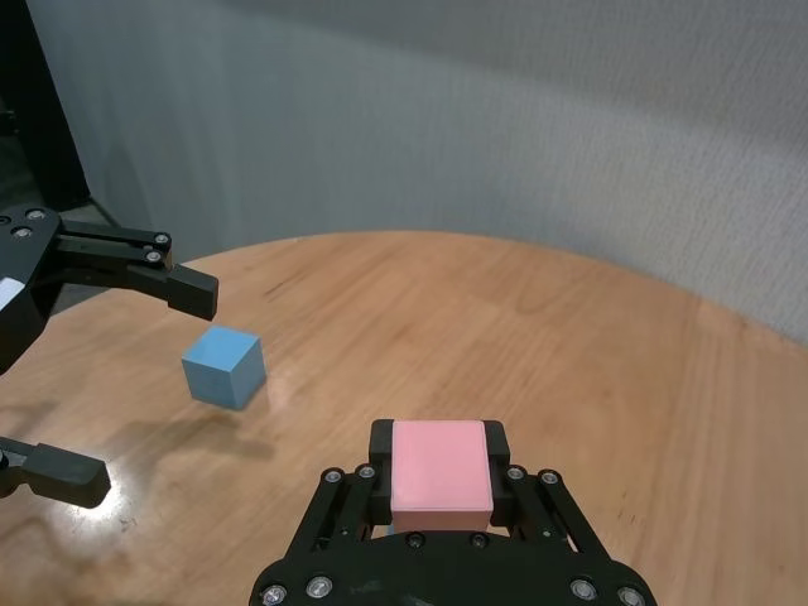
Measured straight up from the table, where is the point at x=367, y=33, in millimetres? Measured up from the table, the point at x=367, y=33 is at 128 millimeters.
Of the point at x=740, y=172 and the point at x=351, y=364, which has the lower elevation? Of the point at x=740, y=172 and the point at x=351, y=364, the point at x=351, y=364 is lower.
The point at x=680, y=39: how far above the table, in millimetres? Relative to the table, the height of the point at x=680, y=39 is 168 millimeters.
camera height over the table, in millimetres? The camera is 211 millimeters above the table.
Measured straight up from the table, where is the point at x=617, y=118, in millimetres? The point at x=617, y=118 is 109 millimeters above the table.
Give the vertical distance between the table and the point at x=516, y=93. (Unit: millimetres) Relative to the table, the height of the point at x=516, y=93 is 107 millimeters.
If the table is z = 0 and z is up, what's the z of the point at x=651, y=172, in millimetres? The point at x=651, y=172 is 79 millimeters above the table.
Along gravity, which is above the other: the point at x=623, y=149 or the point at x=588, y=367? The one that's higher is the point at x=623, y=149.
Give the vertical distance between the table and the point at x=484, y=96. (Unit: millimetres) Relative to the table, the height of the point at x=484, y=96 is 97 millimeters.
